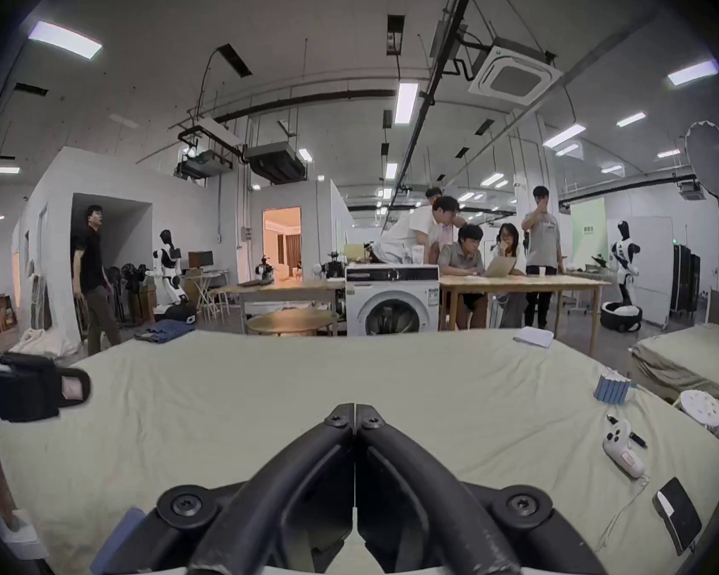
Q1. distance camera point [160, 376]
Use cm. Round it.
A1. 54cm

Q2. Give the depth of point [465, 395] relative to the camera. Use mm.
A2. 504mm

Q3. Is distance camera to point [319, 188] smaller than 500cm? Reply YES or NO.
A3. NO

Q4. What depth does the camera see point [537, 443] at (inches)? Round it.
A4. 12in

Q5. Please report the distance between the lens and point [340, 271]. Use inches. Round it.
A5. 114in

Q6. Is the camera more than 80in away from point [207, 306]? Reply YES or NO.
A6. YES

